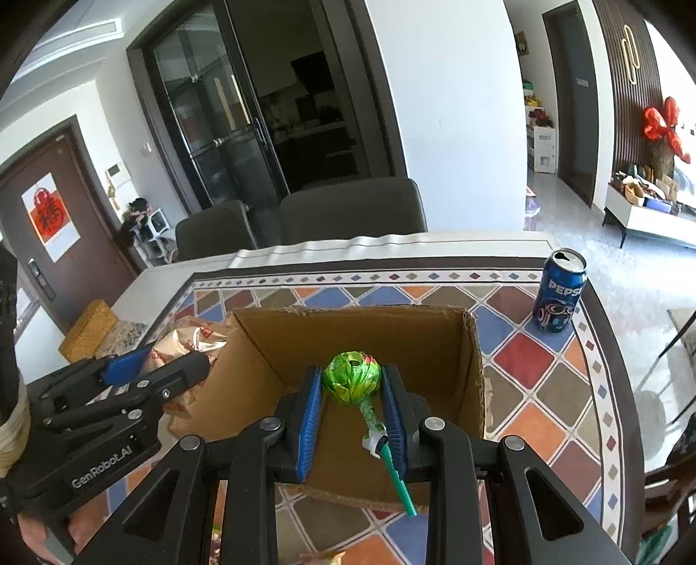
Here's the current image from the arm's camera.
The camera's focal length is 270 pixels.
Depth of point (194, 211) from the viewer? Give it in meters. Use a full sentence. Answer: The camera sees point (194, 211) at a depth of 1.737 meters.
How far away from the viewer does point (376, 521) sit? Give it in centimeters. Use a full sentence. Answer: The depth of point (376, 521) is 19.3 centimeters.
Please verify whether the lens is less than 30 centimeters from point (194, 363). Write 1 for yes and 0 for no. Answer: 1
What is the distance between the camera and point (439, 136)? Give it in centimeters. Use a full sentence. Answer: Point (439, 136) appears at a camera distance of 105.1 centimeters.
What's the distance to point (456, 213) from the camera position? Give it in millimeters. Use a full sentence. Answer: Along the camera's viewing axis, point (456, 213) is 1274 millimeters out.
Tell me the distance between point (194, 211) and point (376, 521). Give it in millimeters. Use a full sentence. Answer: Between point (194, 211) and point (376, 521), the distance is 2082 millimeters.
